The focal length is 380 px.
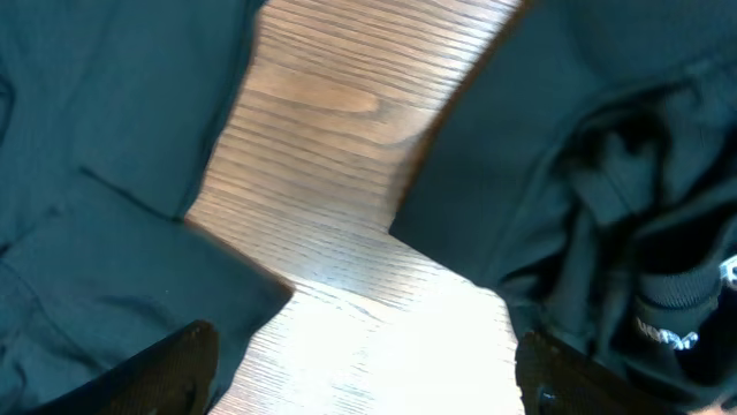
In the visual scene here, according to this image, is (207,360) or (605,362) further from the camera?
(605,362)

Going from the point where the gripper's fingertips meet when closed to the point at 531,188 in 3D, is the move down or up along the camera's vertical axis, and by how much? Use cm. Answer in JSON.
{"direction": "up", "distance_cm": 4.4}

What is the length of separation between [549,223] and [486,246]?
1.35 inches

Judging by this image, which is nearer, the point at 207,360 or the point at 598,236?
the point at 207,360

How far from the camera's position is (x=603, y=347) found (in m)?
0.19

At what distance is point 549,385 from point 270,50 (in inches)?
7.89

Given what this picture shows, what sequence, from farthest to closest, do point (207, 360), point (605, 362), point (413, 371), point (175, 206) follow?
point (413, 371), point (175, 206), point (605, 362), point (207, 360)

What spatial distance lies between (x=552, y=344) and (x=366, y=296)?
17.0cm

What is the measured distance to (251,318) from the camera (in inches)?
9.98

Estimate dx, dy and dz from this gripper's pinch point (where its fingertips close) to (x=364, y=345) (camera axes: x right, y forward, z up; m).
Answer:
(-0.003, 0.159, -0.059)

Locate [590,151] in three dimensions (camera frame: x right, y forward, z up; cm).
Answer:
(10.6, 17.9, 2.7)

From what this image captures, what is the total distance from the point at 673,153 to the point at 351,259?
0.17m

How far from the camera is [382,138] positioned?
21.2cm

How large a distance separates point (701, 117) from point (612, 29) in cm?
5.5

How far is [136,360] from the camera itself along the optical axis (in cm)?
6.9

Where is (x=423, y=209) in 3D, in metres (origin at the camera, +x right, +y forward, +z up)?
(0.028, 0.201, -0.001)

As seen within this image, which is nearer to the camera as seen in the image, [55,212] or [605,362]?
[605,362]

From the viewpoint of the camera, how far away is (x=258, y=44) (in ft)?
0.67

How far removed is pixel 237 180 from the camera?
230 mm

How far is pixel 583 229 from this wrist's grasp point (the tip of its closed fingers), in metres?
0.14

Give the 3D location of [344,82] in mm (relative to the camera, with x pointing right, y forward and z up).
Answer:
(-14, 205, 69)

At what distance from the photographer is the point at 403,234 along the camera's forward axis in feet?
0.68

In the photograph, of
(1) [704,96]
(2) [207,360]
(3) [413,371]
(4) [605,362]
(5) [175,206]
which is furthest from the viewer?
(3) [413,371]

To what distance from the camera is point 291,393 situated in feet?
0.90

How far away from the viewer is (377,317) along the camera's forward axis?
0.25m

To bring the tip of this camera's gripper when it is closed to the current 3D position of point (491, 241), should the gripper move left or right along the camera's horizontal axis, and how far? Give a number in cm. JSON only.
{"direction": "right", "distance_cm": 6.5}

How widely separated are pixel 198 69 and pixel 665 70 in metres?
0.23
